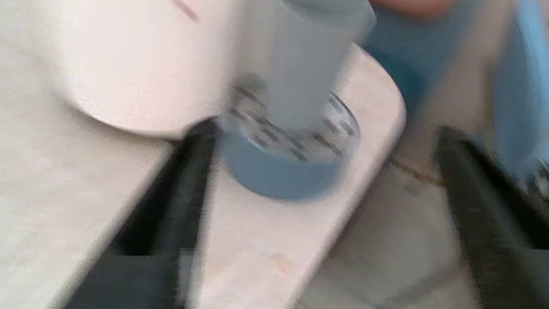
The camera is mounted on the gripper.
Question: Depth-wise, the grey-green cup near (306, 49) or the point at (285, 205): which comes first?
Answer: grey-green cup near (306, 49)

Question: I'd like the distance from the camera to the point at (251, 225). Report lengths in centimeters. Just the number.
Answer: 36.0

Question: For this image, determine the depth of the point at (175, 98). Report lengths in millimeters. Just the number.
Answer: 369

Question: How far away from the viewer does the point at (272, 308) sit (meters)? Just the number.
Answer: 0.311

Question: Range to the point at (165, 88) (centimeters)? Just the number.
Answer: 36.0

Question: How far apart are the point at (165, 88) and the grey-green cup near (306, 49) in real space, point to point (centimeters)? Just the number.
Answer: 13.0

